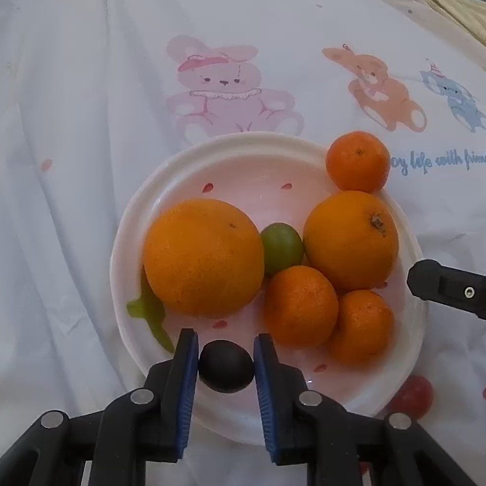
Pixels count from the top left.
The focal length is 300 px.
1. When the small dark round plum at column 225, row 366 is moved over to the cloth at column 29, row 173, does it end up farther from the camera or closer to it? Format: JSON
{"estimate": "farther"}
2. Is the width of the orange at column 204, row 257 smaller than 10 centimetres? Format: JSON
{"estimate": true}
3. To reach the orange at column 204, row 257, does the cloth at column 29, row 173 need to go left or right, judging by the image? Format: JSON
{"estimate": "right"}
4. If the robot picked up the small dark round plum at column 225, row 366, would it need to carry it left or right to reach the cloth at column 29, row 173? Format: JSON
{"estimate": "left"}
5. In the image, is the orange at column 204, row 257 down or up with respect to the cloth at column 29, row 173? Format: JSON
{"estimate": "down"}
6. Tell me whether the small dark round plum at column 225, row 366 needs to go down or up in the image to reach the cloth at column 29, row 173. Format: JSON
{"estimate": "up"}
